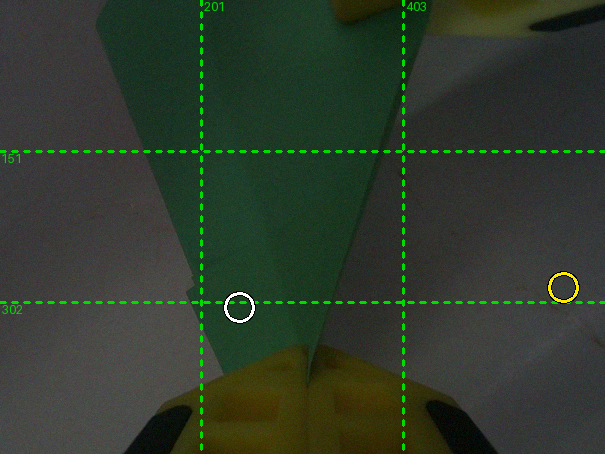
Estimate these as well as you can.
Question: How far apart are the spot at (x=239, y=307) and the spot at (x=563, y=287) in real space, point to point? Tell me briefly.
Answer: Somewhere around 9.6 centimetres.

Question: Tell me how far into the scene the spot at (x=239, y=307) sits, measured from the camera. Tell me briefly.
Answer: Roughly 11.6 centimetres.

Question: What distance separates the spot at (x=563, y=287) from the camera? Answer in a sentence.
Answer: It's 10.6 centimetres away.

